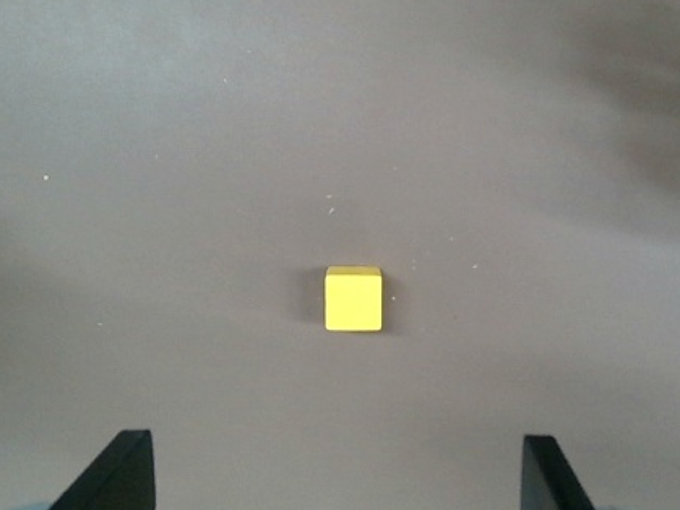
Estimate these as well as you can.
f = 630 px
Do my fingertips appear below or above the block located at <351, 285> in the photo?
below
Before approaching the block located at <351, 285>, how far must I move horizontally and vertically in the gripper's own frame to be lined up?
0.015 meters left, 0.040 meters down
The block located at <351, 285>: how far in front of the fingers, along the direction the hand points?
0.385 meters
